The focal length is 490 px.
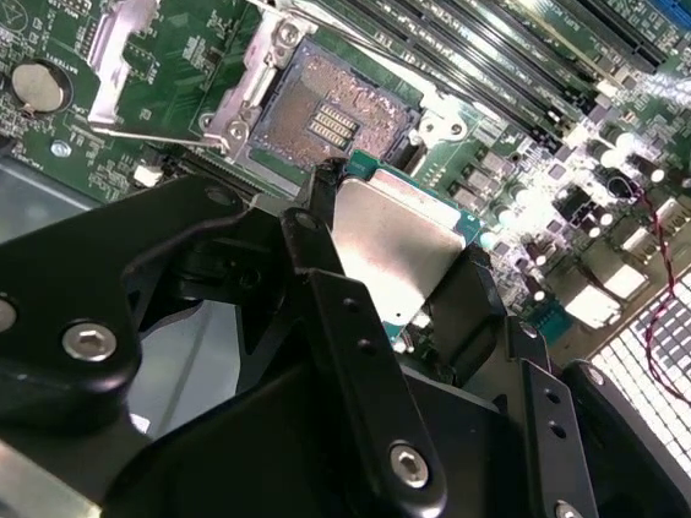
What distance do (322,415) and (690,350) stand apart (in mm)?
190

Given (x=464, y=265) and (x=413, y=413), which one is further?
(x=464, y=265)

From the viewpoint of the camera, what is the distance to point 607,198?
9.15 inches

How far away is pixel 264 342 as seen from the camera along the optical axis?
0.336ft

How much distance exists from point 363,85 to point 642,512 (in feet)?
0.573

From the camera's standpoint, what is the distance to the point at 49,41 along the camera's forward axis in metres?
0.199

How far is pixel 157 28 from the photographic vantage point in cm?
19.6

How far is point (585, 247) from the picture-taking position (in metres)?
0.247

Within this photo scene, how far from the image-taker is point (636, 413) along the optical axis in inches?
4.13

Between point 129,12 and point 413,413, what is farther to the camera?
point 129,12

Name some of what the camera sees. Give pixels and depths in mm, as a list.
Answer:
- cover [113, 49]: 149 mm

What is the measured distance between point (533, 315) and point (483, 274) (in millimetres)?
144

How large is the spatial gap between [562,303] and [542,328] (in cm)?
3.5

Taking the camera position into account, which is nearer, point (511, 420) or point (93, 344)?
point (93, 344)

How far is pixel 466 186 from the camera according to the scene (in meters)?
0.228

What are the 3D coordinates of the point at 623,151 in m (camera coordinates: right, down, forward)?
(0.126, -0.049, 0.215)

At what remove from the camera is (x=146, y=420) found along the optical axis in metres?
0.165

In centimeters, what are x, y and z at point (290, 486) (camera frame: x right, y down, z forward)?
(-0.7, 2.9, 6.3)
